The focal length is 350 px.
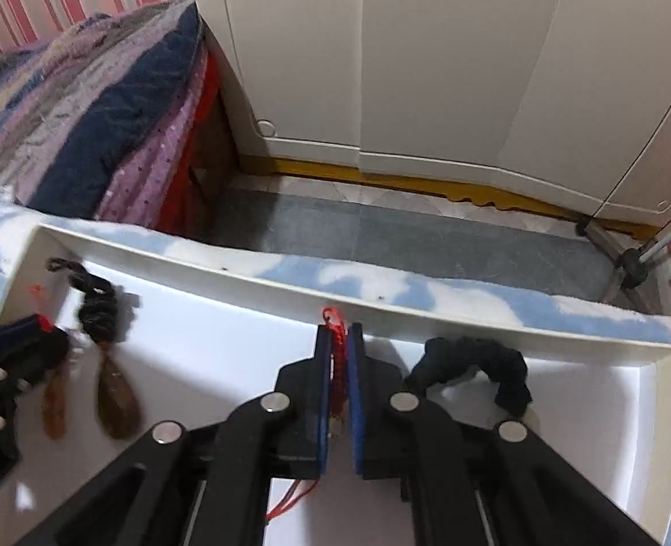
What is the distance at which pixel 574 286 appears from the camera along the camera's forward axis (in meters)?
0.94

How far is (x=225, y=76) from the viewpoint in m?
0.80

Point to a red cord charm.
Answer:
(335,353)

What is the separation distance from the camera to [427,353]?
12.3 cm

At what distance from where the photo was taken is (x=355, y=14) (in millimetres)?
593

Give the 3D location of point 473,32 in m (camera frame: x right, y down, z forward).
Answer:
(0.295, -0.498, 0.570)

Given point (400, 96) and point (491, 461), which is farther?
point (400, 96)

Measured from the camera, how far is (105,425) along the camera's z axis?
0.12m

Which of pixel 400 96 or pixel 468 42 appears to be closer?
pixel 468 42

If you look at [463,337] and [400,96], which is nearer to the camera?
[463,337]

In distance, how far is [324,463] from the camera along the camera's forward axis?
73 millimetres

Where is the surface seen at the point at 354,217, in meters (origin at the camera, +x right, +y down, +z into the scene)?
(0.058, -0.170, 1.068)

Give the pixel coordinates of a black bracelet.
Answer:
[470, 359]

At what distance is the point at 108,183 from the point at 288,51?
20.00 inches

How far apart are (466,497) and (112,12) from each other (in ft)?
6.56

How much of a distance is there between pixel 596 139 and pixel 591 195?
23.2 cm

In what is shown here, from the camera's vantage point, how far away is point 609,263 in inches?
38.00

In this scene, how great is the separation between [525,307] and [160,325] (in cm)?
17.6

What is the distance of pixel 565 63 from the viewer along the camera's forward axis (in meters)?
0.56
